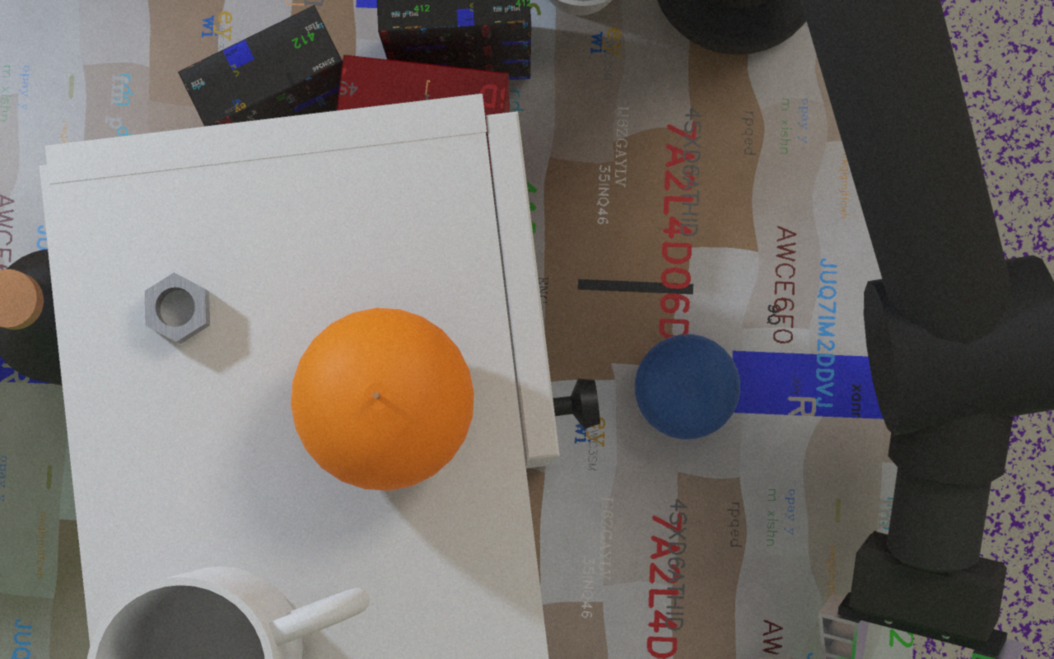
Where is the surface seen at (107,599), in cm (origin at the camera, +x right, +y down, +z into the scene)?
(-17.9, 11.5, 95.8)

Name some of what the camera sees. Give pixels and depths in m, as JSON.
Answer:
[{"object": "box", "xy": [459, 34], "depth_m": 1.311}, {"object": "ball", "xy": [687, 386], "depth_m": 1.388}]

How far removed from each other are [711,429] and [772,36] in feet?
0.837

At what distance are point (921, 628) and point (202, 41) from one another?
59.5 cm

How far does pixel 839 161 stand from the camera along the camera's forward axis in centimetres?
146.6

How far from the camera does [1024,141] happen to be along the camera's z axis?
7.848 ft

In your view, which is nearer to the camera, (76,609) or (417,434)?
(417,434)

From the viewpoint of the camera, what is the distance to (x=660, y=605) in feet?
4.742

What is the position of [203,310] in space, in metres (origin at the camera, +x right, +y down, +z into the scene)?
(-0.137, -0.008, 0.953)

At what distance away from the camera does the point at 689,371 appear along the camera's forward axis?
54.72 inches

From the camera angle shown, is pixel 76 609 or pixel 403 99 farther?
pixel 76 609

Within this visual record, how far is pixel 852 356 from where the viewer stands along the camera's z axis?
145.7cm

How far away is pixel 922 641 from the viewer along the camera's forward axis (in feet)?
7.727

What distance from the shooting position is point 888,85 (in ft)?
3.627

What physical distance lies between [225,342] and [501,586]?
15.8 cm

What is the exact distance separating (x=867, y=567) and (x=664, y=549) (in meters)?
0.189

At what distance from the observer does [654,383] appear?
4.584 feet

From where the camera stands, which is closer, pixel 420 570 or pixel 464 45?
pixel 420 570
